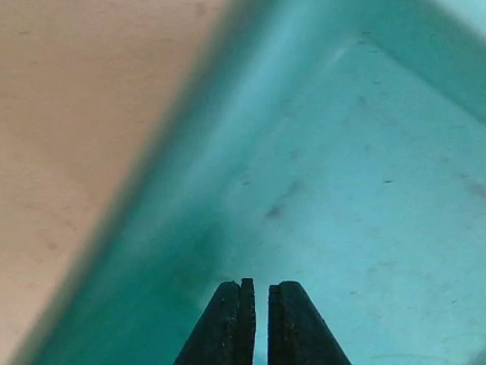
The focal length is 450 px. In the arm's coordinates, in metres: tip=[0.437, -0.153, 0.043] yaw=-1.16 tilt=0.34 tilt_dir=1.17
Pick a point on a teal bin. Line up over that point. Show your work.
Teal bin: pixel (380, 143)
Going straight down, the gripper lands at: (291, 252)
Error right in the picture ≈ 0.023 m
Error up in the picture ≈ 0.031 m
Picture right, in the arm's axes = (cos(yaw), sin(yaw)) = (cos(-1.16), sin(-1.16)) = (0.399, -0.917)
Picture up, in the arm's axes = (-sin(yaw), cos(yaw)) = (0.917, 0.399)
Move = error right × picture right + error up × picture up = 0.023 × (0.399, -0.917) + 0.031 × (0.917, 0.399) = (0.038, -0.009) m
Target = tip + move = (0.437, -0.153) + (0.038, -0.009) = (0.475, -0.162) m
Length of the move = √(0.038² + (-0.009)²) = 0.039 m
Lined up before the move (within 0.02 m)? 0.039 ≥ 0.02, so no
